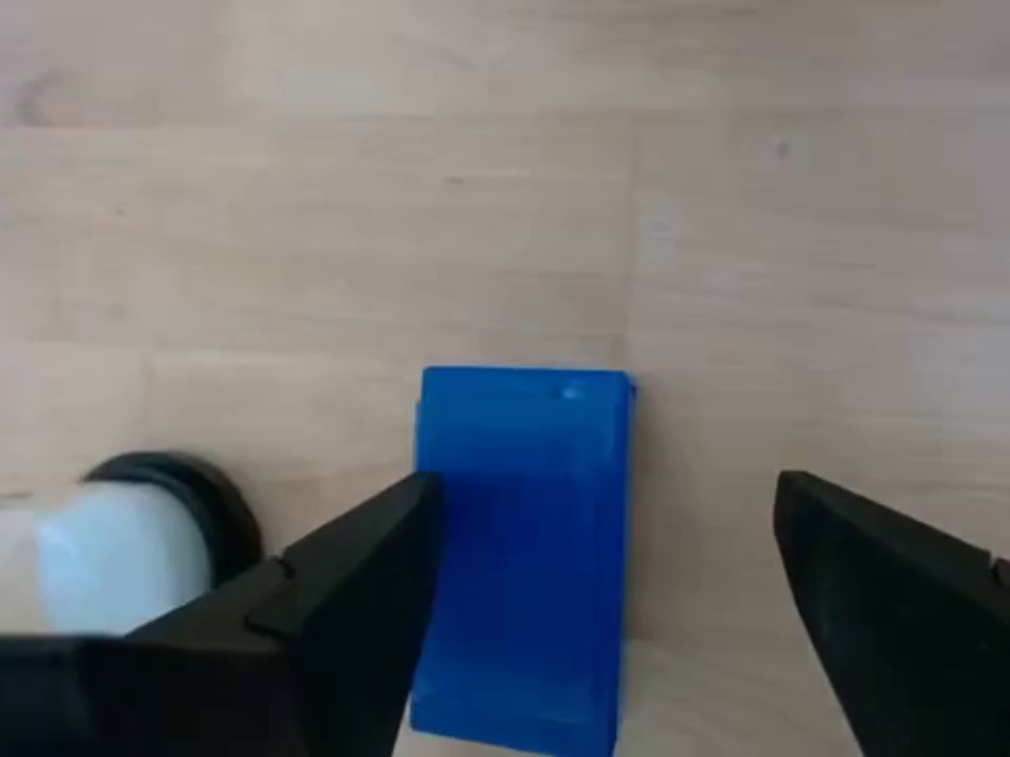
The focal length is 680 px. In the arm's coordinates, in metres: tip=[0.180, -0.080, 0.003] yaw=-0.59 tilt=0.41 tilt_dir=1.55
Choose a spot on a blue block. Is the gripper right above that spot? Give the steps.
Blue block: pixel (522, 427)
Where the gripper would land: (606, 498)
Offset right in the image ≈ -0.012 m
Offset up in the image ≈ 0.011 m
Image right, in the arm's axes = (cos(yaw), sin(yaw)) = (cos(-0.59), sin(-0.59)) = (0.831, -0.556)
Image up, in the arm's axes = (-sin(yaw), cos(yaw)) = (0.556, 0.831)
Move = offset right × image right + offset up × image up = -0.012 × (0.831, -0.556) + 0.011 × (0.556, 0.831) = (-0.004, 0.016) m
New position = tip + move = (0.180, -0.080) + (-0.004, 0.016) = (0.176, -0.064) m
Length of the move = √((-0.004)² + 0.016²) = 0.016 m
Lined up (within 0.02 m)? 0.016 < 0.02, so yes
